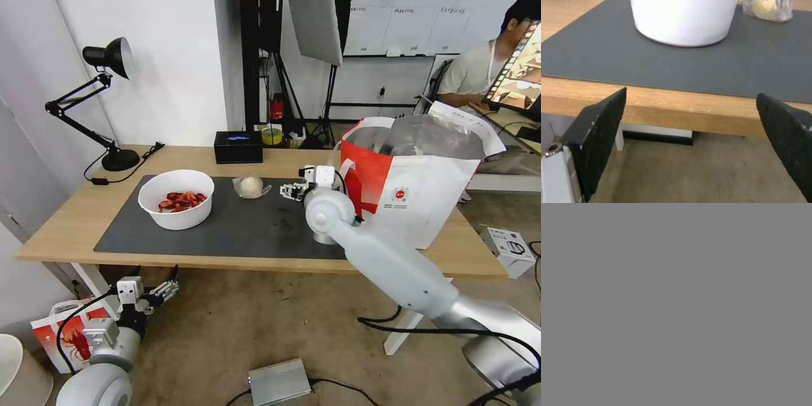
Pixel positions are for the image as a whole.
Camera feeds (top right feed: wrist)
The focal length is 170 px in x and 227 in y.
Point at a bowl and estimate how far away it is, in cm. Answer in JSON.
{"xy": [685, 7], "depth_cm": 23.6}
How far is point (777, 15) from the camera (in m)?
0.397
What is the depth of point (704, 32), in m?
0.262
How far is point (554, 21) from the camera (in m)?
0.321
